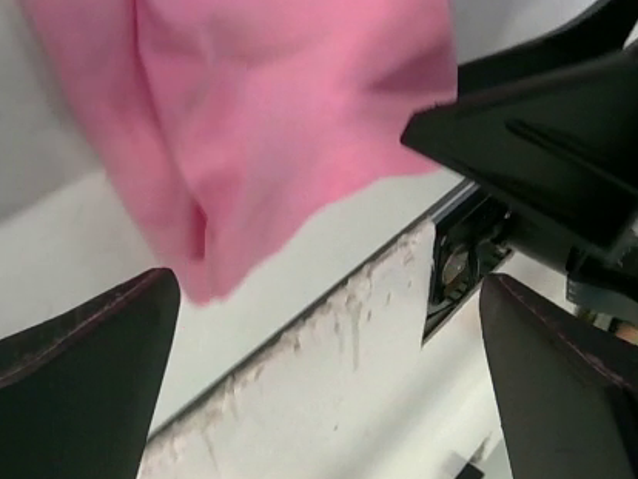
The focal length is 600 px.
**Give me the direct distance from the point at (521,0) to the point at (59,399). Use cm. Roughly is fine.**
31 centimeters

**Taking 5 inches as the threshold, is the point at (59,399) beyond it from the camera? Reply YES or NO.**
NO

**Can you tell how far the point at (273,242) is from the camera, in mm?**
221 millimeters

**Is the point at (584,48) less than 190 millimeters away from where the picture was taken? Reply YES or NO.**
NO

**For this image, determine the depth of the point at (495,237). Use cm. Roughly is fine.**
43 centimeters

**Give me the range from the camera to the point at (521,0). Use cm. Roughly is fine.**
32 centimeters

